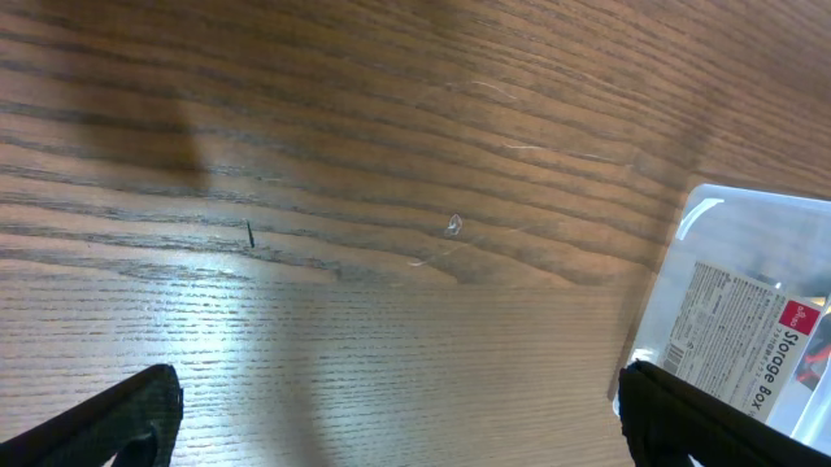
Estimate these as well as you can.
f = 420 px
> Quick sanity check: is the printed label seen at (743, 328) closer than 40 cm to the end effector tips? Return a boolean.
true
